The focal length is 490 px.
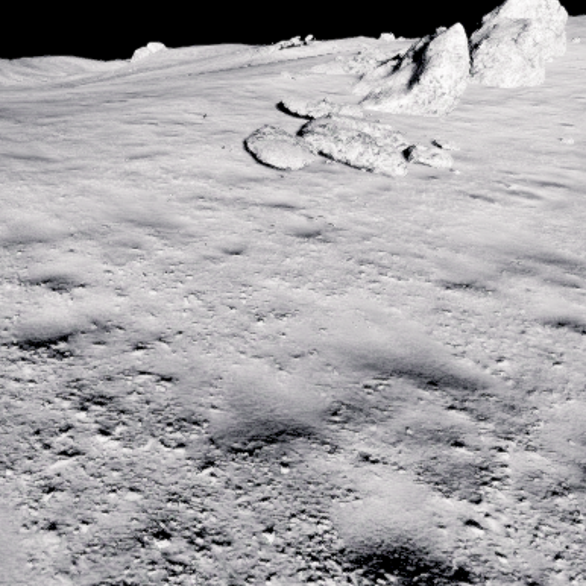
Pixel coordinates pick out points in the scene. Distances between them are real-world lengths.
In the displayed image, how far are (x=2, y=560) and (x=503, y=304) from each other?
223 inches

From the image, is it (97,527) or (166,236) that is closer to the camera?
(97,527)

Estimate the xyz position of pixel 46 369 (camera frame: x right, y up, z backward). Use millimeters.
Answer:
(-2091, -643, -3966)

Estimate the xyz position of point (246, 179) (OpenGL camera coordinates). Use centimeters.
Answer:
(-88, 213, -884)

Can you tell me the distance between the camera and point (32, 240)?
5.82 m

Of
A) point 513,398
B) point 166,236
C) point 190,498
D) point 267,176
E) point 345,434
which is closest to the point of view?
point 190,498

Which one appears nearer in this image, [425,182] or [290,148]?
[290,148]

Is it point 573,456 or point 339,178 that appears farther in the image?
point 339,178

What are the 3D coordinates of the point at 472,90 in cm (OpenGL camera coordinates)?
(592, 685, -1653)

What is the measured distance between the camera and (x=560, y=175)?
11544 mm

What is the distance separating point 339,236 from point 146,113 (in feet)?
25.4

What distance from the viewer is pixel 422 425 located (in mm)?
4244

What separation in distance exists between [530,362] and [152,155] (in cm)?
732

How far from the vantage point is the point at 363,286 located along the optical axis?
618cm

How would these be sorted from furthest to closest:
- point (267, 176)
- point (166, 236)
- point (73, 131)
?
point (73, 131), point (267, 176), point (166, 236)

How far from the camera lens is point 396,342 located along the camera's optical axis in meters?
5.27

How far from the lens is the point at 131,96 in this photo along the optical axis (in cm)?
1500

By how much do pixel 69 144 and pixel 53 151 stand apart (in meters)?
0.54

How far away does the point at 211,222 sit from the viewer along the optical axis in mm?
7112

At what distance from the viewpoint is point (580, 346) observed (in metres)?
5.83

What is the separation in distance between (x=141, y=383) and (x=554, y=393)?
146 inches

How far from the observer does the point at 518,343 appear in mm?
5658

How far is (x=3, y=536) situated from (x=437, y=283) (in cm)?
539
